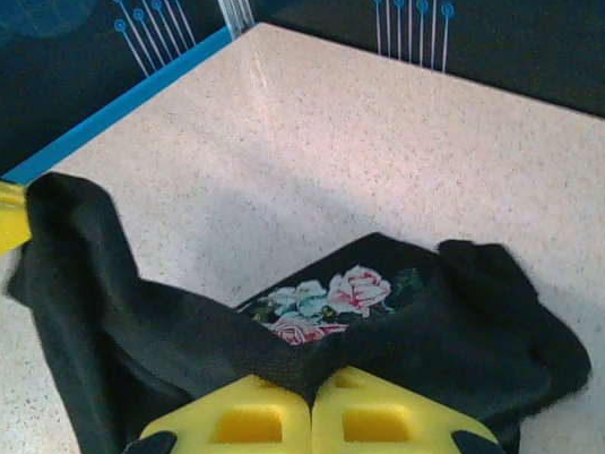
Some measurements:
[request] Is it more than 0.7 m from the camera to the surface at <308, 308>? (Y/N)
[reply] N
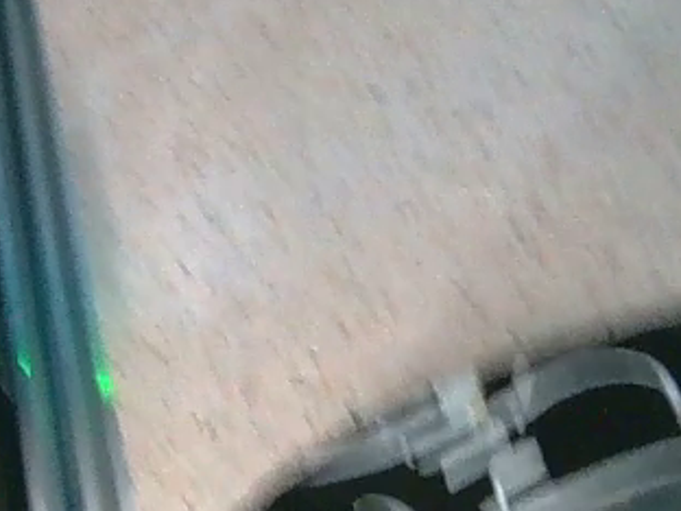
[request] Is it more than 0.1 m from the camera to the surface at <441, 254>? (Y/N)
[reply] Y
